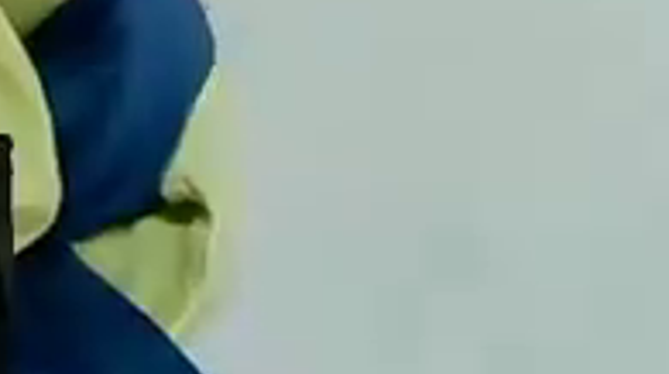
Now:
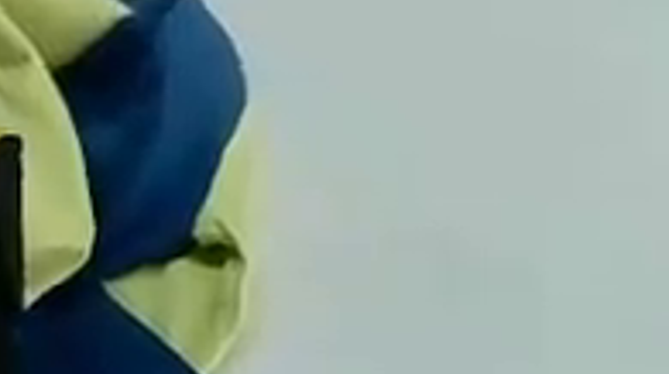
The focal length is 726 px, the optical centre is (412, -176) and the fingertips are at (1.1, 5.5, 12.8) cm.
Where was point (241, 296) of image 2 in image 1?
[209, 253]
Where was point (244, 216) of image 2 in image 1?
[212, 173]
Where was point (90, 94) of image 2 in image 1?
[58, 54]
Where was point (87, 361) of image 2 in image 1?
[57, 326]
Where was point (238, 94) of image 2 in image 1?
[206, 52]
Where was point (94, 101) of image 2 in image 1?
[61, 60]
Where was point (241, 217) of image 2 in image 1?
[209, 174]
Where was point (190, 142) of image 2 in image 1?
[157, 100]
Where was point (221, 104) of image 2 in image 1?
[188, 63]
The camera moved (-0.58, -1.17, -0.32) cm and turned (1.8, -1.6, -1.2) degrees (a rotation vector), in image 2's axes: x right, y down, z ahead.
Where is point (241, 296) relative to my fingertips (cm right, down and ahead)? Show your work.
Same point in image 1: (209, 253)
Lens distortion: too large to triangulate
Depth ≈ 18.4 cm
Right of the camera ≈ -5.2 cm
Down from the camera ≈ 14.5 cm
From the fingertips = (right, down, depth) - fingertips = (-5.2, 14.5, 18.4) - (1.1, 5.5, 12.8) = (-6.3, 9.0, 5.6) cm
Between the fingers? no
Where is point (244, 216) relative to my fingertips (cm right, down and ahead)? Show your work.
Same point in image 1: (212, 173)
Lens distortion: too large to triangulate
Depth ≈ 22.1 cm
Right of the camera ≈ -5.8 cm
Down from the camera ≈ 13.6 cm
From the fingertips = (right, down, depth) - fingertips = (-5.8, 13.6, 22.1) - (1.1, 5.5, 12.8) = (-6.9, 8.1, 9.3) cm
Between the fingers? no
